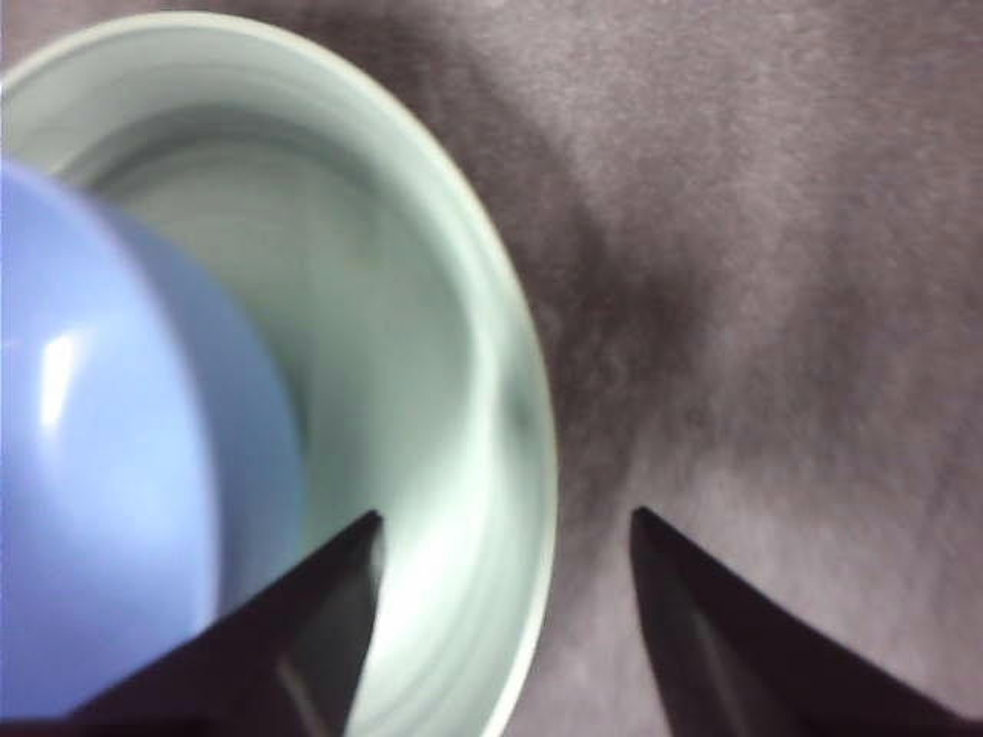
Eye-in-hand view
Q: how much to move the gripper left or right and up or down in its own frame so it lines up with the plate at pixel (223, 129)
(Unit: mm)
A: Shift 75 mm left and 64 mm up.
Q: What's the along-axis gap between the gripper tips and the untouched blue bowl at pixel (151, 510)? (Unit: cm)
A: 5.2 cm from the fingertips.
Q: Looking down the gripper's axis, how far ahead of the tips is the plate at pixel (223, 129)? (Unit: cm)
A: 9.0 cm.
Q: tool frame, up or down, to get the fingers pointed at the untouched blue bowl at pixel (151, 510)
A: Go down.
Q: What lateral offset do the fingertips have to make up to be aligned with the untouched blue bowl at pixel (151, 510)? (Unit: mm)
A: 93 mm left, more or less.
